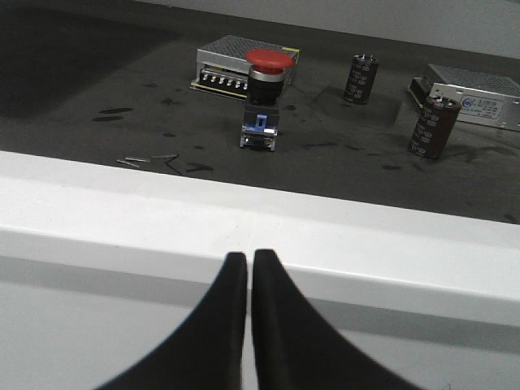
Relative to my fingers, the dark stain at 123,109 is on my left.
